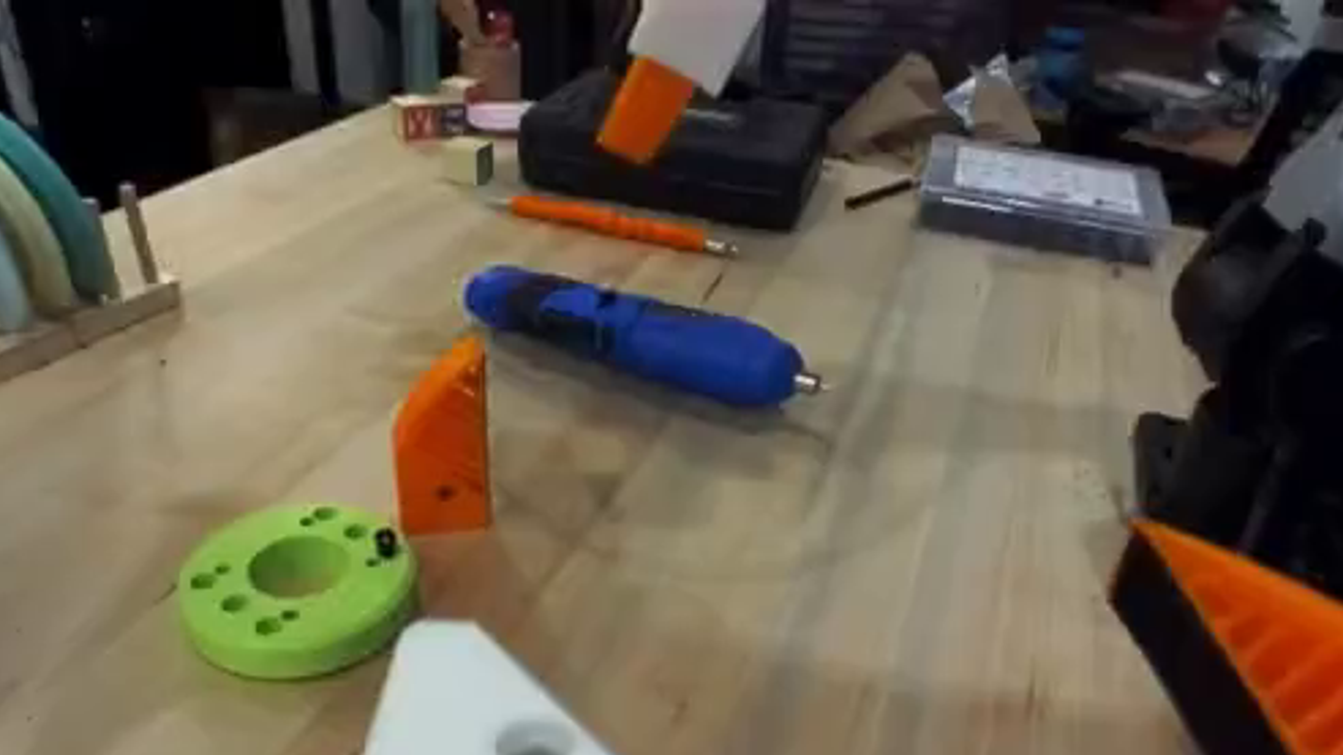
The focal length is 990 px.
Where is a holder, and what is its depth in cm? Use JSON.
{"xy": [1, 355], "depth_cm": 51.9}
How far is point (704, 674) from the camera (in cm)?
38.9
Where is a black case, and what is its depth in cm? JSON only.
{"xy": [734, 173], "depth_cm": 76.5}
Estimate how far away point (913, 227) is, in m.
0.814
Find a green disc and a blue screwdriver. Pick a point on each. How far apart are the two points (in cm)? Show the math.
Green disc: at (298, 581), depth ≈ 40.5 cm
Blue screwdriver: at (715, 355), depth ≈ 53.7 cm
Offset in the image plane ≈ 21.0 cm
Depth offset = 53.7 − 40.5 = 13.2 cm
Straight-line distance = √(offset in the image plane² + depth offset²) = √(21.0² + 13.2²) = 24.8 cm
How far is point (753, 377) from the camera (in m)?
0.532
